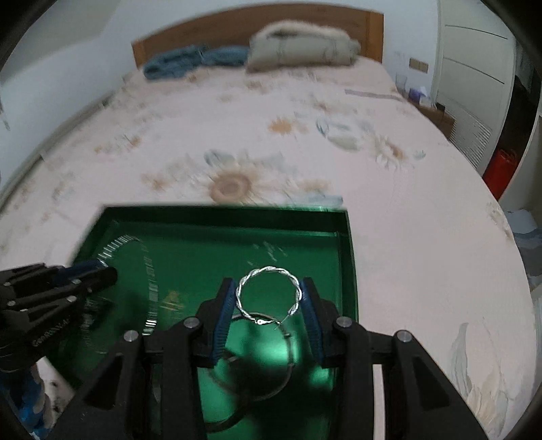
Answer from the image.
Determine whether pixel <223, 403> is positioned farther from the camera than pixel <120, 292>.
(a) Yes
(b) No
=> b
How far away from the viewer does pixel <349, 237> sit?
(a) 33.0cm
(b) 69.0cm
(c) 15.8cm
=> c
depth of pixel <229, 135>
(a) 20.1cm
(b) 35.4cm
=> b
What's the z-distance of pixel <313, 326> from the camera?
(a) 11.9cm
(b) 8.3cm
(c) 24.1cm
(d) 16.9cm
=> b
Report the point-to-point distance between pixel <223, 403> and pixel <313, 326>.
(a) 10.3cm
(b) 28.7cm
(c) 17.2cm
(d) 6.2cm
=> a
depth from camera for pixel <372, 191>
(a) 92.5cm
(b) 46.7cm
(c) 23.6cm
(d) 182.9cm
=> c
